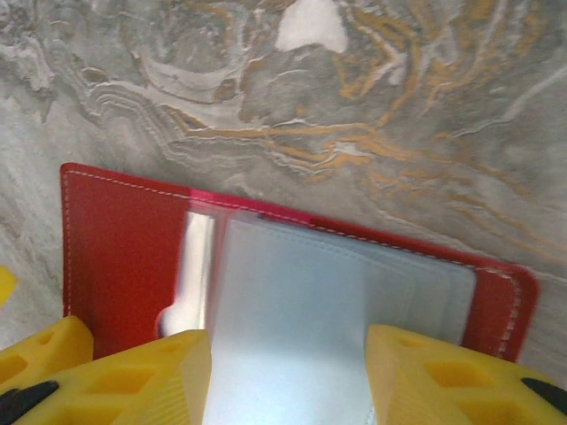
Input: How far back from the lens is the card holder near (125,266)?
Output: 133 millimeters
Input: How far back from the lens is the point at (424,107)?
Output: 86 millimeters
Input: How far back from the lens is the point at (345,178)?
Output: 98 millimeters
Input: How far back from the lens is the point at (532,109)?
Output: 76 millimeters
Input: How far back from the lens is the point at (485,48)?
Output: 79 millimeters
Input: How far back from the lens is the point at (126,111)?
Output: 134 millimeters
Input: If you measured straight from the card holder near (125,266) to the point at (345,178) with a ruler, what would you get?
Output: 92 millimeters
